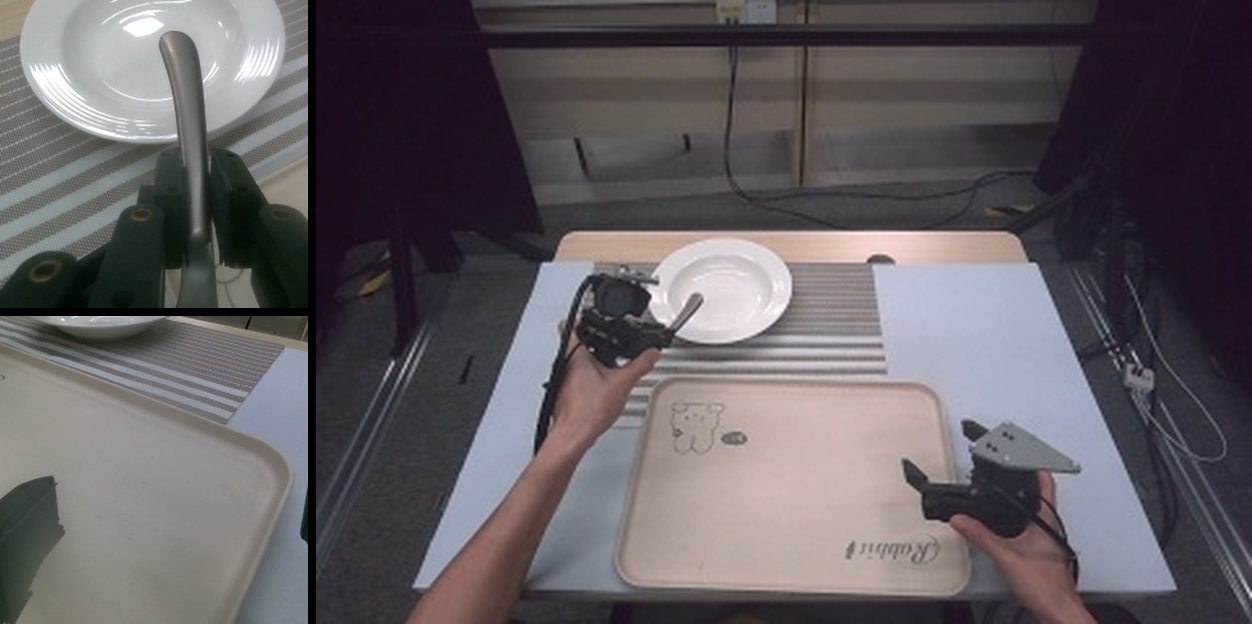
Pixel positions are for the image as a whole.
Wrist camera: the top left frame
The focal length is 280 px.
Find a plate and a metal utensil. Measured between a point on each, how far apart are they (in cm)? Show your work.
Plate: at (91, 77), depth ≈ 23.3 cm
Metal utensil: at (186, 122), depth ≈ 10.6 cm
Difference in the image plane ≈ 8.9 cm
Depth difference = 23.3 − 10.6 = 12.7 cm
Total distance = √(difference in the image plane² + depth difference²) = √(8.9² + 12.7²) = 15.5 cm
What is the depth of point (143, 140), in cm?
18.2
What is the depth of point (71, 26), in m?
0.239
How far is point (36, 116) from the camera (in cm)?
22.9
